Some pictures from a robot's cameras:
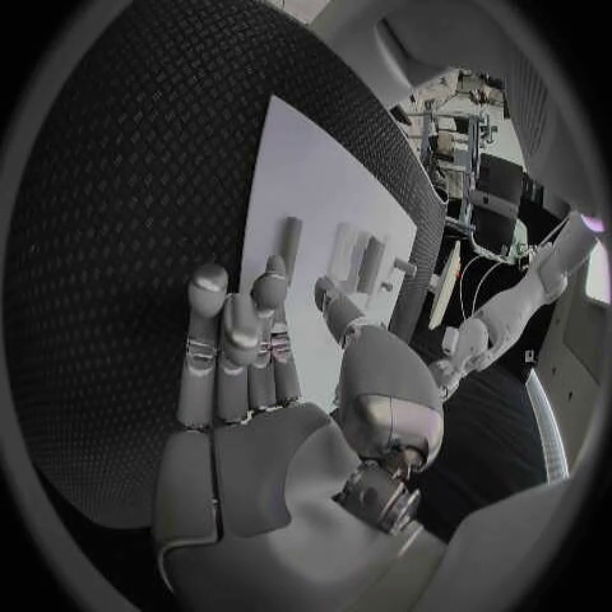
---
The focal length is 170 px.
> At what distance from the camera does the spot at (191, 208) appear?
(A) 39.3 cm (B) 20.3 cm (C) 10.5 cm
C
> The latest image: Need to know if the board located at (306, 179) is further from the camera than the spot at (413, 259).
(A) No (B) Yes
A
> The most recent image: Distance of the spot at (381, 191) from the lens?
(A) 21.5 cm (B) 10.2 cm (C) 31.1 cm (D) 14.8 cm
A
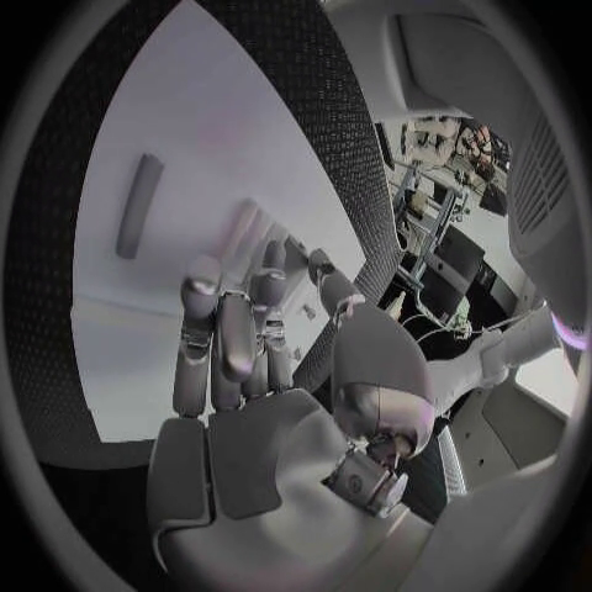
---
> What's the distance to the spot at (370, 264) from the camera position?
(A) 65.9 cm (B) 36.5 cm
B
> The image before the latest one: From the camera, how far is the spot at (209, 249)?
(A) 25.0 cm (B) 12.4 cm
B
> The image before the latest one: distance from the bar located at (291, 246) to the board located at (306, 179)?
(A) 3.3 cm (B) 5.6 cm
B
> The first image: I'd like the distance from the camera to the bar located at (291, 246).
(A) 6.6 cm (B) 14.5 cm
B
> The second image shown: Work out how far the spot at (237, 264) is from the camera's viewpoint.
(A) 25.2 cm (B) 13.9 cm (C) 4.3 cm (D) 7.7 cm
B
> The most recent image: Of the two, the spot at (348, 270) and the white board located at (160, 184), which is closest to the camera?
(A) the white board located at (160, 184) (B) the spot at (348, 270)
A
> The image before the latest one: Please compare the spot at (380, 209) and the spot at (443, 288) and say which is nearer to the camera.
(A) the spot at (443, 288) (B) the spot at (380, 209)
B
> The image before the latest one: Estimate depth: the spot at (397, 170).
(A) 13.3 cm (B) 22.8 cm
B
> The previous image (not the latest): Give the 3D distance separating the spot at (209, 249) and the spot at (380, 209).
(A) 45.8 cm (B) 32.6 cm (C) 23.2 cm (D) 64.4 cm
C
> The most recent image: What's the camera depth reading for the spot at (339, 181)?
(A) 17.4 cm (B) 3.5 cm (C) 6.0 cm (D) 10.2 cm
A
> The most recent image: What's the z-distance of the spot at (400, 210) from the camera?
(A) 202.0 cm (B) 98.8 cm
B
